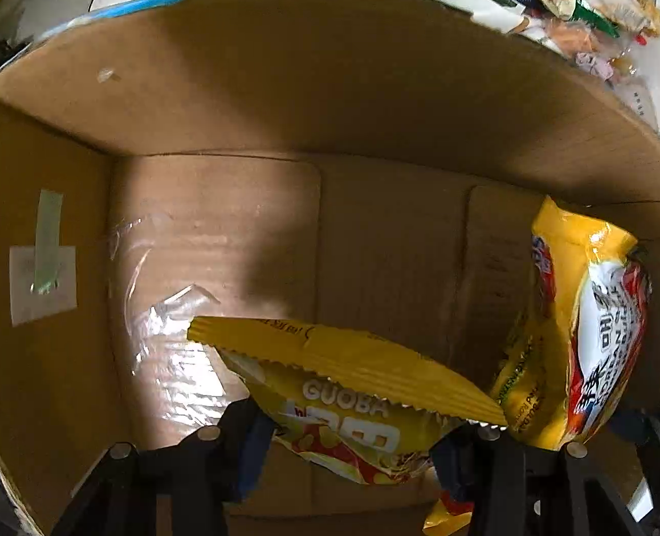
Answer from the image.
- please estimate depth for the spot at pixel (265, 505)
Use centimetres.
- 16.2 cm.
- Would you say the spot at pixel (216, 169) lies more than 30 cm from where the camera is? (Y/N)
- N.
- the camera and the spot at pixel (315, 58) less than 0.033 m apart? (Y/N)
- N.
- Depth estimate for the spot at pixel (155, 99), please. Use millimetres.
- 80 mm.
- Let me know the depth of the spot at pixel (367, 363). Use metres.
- 0.073 m.
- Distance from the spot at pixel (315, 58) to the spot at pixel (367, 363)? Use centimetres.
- 7.9 cm.
